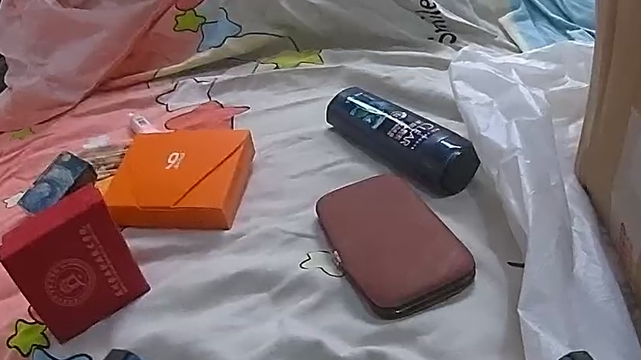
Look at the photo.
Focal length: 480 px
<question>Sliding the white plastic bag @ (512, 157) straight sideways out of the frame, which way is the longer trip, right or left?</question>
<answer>Left.</answer>
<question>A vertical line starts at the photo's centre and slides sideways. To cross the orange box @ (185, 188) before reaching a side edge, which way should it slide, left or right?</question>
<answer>Left.</answer>
